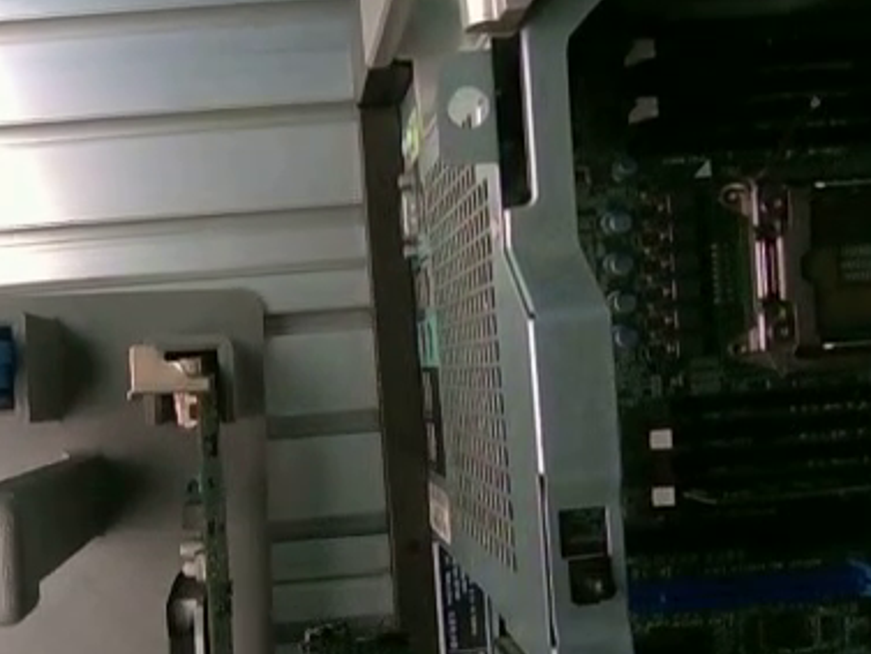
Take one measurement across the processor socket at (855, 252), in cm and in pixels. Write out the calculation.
Real span ≈ 7.4 cm
Edges: (846, 162), (866, 362)
Span in the image = √((866 − 846)² + (362 − 162)²) = 201 px
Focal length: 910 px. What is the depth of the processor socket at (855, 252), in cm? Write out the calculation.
Depth = focal length × real span ÷ span in the image = 910 × 7.4 ÷ 201 = 33.5 cm
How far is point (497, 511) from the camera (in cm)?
22.5
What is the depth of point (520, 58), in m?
0.20
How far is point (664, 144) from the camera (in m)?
0.33
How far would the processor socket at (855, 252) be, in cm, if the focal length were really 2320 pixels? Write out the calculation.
Depth = focal length × real span ÷ span in the image = 2320 × 7.4 ÷ 201 = 85.4 cm
